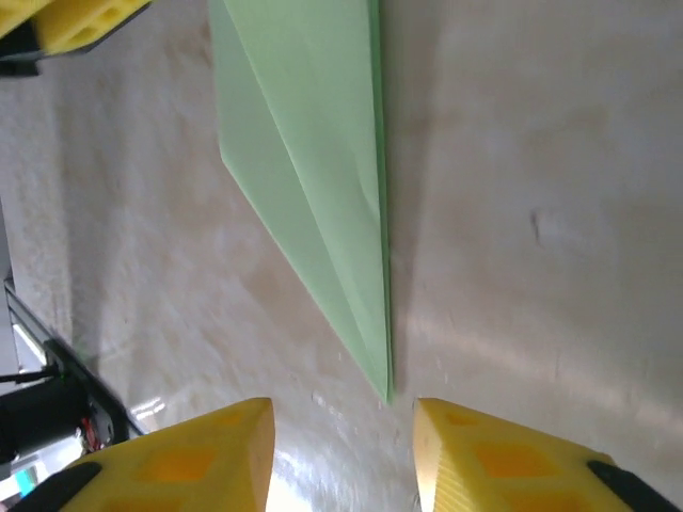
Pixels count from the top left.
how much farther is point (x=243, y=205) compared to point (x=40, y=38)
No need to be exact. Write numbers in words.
seven centimetres

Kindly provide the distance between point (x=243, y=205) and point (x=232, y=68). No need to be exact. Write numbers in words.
six centimetres

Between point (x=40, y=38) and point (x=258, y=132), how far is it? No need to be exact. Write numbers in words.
eight centimetres

